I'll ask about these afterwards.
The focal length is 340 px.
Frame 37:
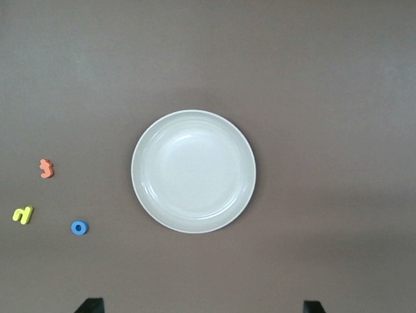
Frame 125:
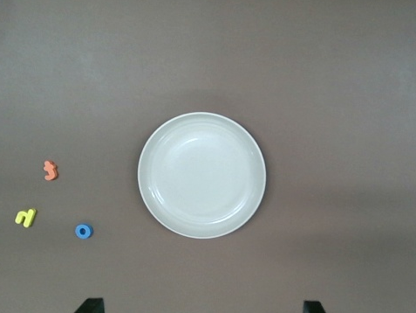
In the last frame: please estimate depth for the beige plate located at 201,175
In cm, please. 54.1 cm
